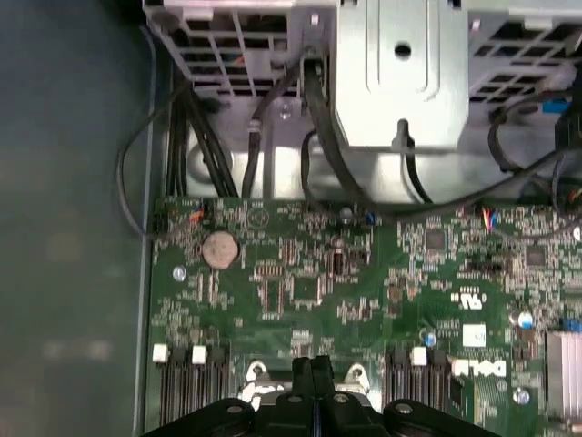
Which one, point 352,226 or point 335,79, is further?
point 352,226

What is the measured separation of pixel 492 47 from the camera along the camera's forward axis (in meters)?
0.16

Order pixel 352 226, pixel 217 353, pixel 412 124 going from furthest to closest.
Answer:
pixel 352 226
pixel 217 353
pixel 412 124

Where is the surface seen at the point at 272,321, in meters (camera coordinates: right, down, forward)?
(-0.010, 0.056, 0.207)

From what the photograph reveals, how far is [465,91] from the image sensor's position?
13.0 centimetres

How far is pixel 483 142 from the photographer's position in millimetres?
227

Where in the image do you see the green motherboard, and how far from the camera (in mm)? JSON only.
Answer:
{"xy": [300, 273], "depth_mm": 208}

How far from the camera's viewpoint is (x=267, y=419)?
0.338ft

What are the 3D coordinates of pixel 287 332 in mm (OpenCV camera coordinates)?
(-1, 62, 206)

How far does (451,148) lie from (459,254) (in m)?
0.10

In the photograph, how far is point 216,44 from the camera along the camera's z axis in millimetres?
164

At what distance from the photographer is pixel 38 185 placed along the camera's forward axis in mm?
120

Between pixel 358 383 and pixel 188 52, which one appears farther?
pixel 358 383

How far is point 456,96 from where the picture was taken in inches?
5.11

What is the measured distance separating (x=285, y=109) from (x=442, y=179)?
0.11m

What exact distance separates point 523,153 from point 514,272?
78 mm

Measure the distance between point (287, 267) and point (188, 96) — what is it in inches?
4.63

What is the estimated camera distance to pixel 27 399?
0.12 m
